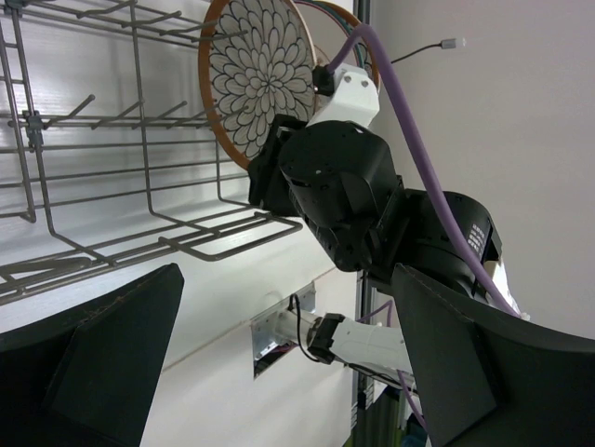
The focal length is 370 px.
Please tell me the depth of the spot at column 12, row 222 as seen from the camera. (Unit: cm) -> 35.1 cm
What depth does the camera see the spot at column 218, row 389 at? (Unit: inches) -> 24.7 in
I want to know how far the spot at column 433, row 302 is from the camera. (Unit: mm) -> 100 mm
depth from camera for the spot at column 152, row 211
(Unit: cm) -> 46.6 cm
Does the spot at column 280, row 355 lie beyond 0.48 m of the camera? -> Yes
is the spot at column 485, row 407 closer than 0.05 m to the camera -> No
